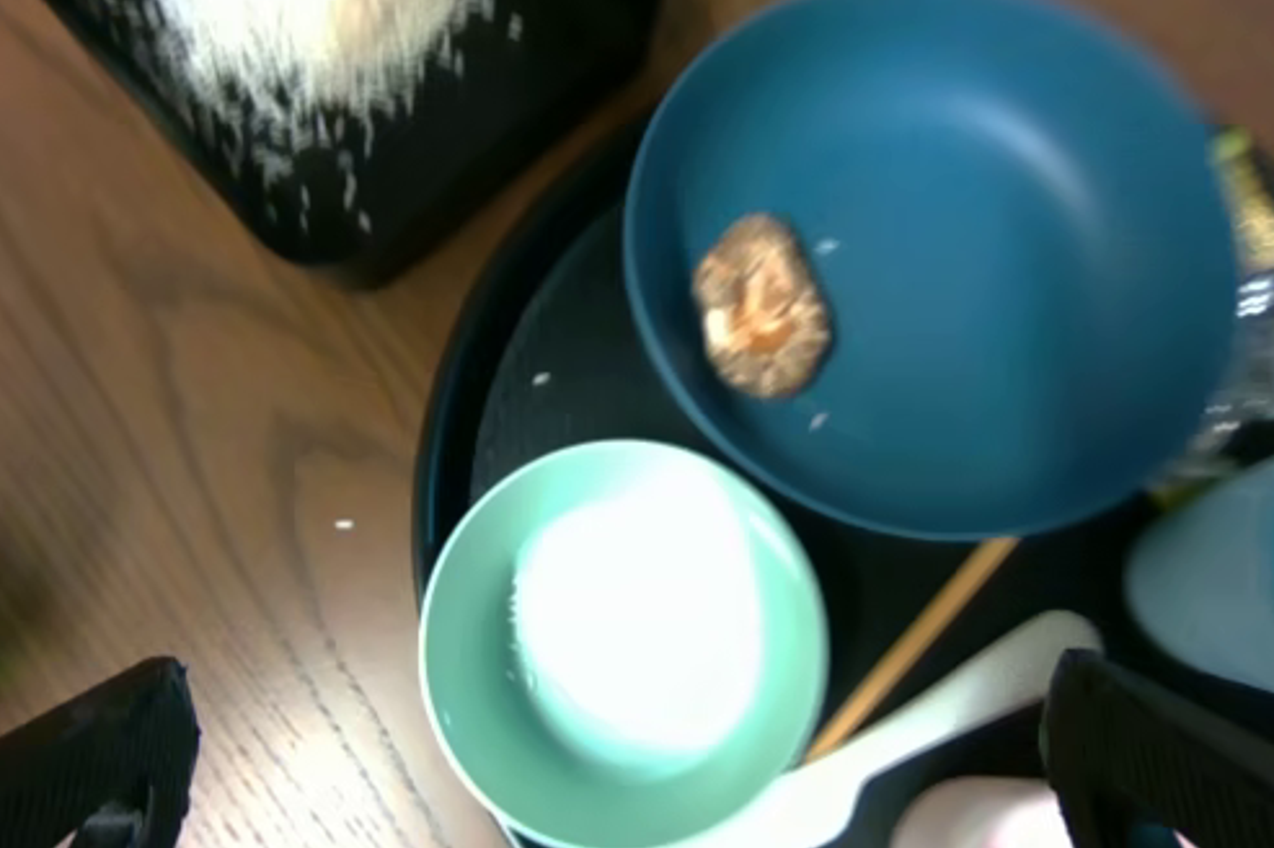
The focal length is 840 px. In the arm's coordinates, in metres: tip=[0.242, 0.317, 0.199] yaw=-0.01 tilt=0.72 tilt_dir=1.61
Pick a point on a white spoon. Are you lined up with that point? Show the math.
White spoon: pixel (934, 720)
Where the gripper would land if lowered vertically: (643, 691)
Offset right in the image ≈ 0.099 m
Offset up in the image ≈ -0.009 m
Image right, in the arm's axes = (cos(yaw), sin(yaw)) = (cos(-0.01), sin(-0.01)) = (1.000, -0.010)
Image up, in the arm's axes = (-sin(yaw), cos(yaw)) = (0.010, 1.000)
Move = offset right × image right + offset up × image up = 0.099 × (1.000, -0.010) + (-0.009) × (0.010, 1.000) = (0.099, -0.010) m
New position = tip + move = (0.242, 0.317) + (0.099, -0.010) = (0.341, 0.307) m
Distance to move = √(0.099² + (-0.010)²) = 0.100 m
Lined up (within 0.02 m)? 0.100 ≥ 0.02, so no
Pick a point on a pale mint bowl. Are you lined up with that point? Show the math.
Pale mint bowl: pixel (626, 637)
Where the gripper would land if lowered vertically: (643, 691)
Offset right in the image ≈ -0.005 m
Offset up in the image ≈ 0.018 m
Image right, in the arm's axes = (cos(yaw), sin(yaw)) = (cos(-0.01), sin(-0.01)) = (1.000, -0.010)
Image up, in the arm's axes = (-sin(yaw), cos(yaw)) = (0.010, 1.000)
Move = offset right × image right + offset up × image up = -0.005 × (1.000, -0.010) + 0.018 × (0.010, 1.000) = (-0.005, 0.018) m
New position = tip + move = (0.242, 0.317) + (-0.005, 0.018) = (0.237, 0.335) m
Distance to move = √((-0.005)² + 0.018²) = 0.019 m
Lined up (within 0.02 m)? 0.019 < 0.02, so yes
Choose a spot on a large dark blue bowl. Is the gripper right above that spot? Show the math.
Large dark blue bowl: pixel (934, 244)
Where the gripper would land if lowered vertically: (643, 691)
Offset right in the image ≈ 0.113 m
Offset up in the image ≈ 0.166 m
Image right, in the arm's axes = (cos(yaw), sin(yaw)) = (cos(-0.01), sin(-0.01)) = (1.000, -0.010)
Image up, in the arm's axes = (-sin(yaw), cos(yaw)) = (0.010, 1.000)
Move = offset right × image right + offset up × image up = 0.113 × (1.000, -0.010) + 0.166 × (0.010, 1.000) = (0.115, 0.165) m
New position = tip + move = (0.242, 0.317) + (0.115, 0.165) = (0.357, 0.482) m
Distance to move = √(0.115² + 0.165²) = 0.201 m
Lined up (within 0.02 m)? 0.201 ≥ 0.02, so no
